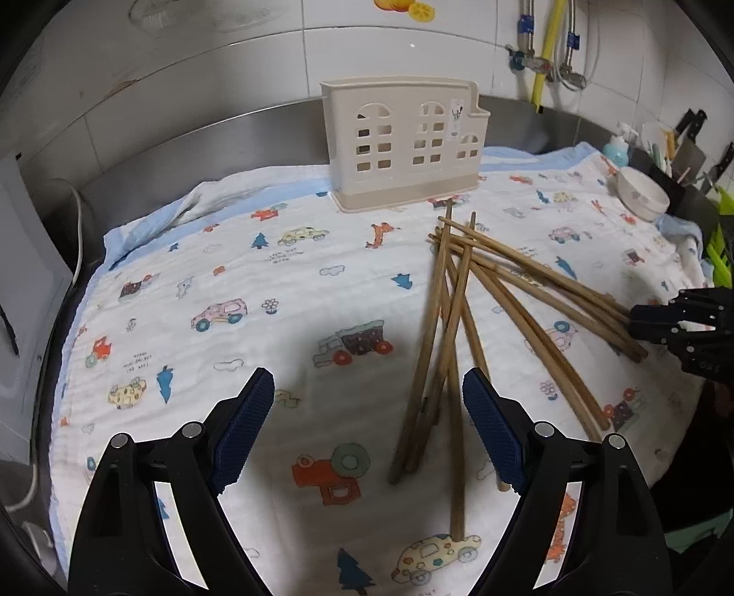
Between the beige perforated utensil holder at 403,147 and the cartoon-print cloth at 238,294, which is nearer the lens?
the cartoon-print cloth
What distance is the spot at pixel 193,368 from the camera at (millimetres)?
~176 mm
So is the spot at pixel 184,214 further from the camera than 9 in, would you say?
yes
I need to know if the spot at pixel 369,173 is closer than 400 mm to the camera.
yes
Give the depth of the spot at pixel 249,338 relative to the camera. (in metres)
~0.194 m
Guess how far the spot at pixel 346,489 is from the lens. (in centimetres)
~12.8 cm
